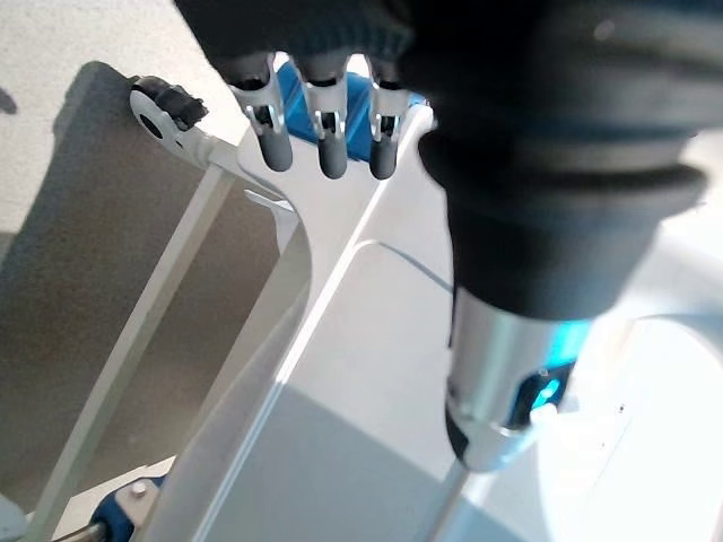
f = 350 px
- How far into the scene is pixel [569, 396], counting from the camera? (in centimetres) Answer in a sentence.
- The camera sees pixel [569, 396] at a depth of 17.0 centimetres.
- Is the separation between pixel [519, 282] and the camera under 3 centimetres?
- no
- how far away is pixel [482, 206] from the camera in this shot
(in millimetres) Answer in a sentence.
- The range from the camera to pixel [482, 206] is 57 millimetres.
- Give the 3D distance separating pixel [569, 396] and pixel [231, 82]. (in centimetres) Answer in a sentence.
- Taking depth into account, pixel [569, 396] and pixel [231, 82] are 19.2 centimetres apart.
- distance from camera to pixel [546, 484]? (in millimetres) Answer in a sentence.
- Pixel [546, 484] is at a depth of 154 millimetres.
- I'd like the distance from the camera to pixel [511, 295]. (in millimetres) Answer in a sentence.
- Pixel [511, 295] has a depth from the camera of 64 millimetres.
